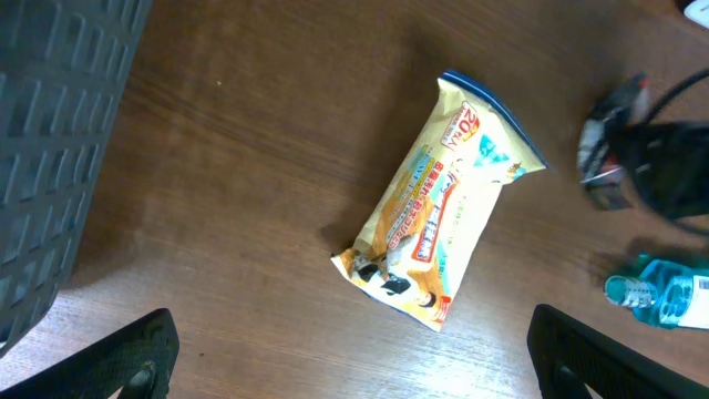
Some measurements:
**Depth-wise, which is further back, pixel (172, 20) or pixel (530, 303)?**
pixel (530, 303)

**Which sits further from the lens, pixel (483, 137) or pixel (64, 187)?**
pixel (483, 137)

**Camera-to-pixel (301, 177) range?**
0.328 metres

